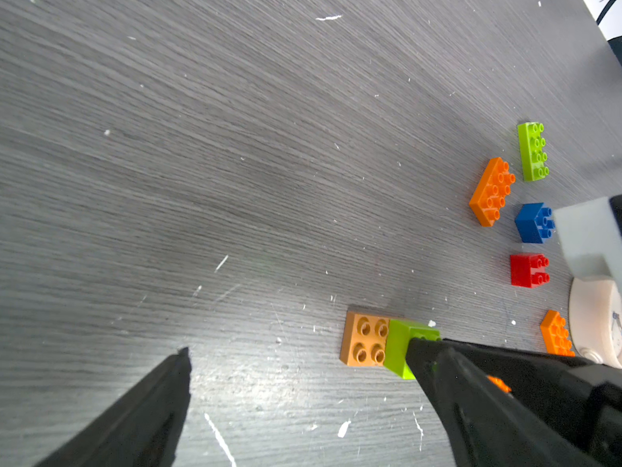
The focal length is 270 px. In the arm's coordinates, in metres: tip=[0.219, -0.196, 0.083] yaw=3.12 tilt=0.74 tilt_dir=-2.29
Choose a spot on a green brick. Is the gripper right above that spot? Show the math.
Green brick: pixel (402, 345)
Spot straight below the gripper: (247, 320)
Offset right in the image ≈ 0.095 m
Offset up in the image ≈ -0.021 m
Image right, in the arm's axes = (cos(yaw), sin(yaw)) = (cos(3.12), sin(3.12)) = (-1.000, 0.022)
Image up, in the arm's axes = (-sin(yaw), cos(yaw)) = (-0.022, -1.000)
Move = offset right × image right + offset up × image up = 0.095 × (-1.000, 0.022) + (-0.021) × (-0.022, -1.000) = (-0.095, 0.023) m
New position = tip + move = (0.219, -0.196) + (-0.095, 0.023) = (0.124, -0.173) m
Length of the move = √((-0.095)² + 0.023²) = 0.098 m
Lined up (within 0.02 m)? 0.098 ≥ 0.02, so no
